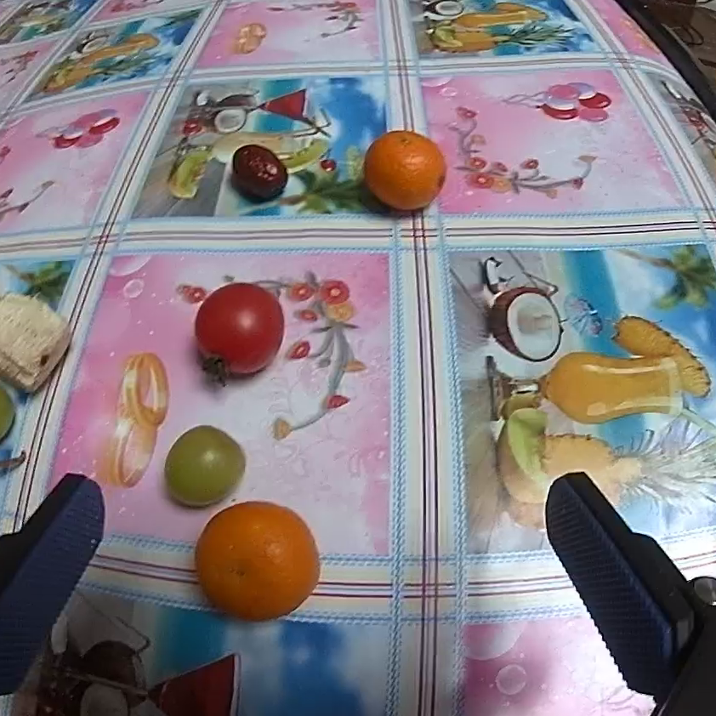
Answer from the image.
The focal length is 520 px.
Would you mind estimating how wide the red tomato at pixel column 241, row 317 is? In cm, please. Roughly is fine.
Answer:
Approximately 3 cm.
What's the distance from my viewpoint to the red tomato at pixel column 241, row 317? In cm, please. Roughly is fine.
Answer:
Approximately 17 cm.
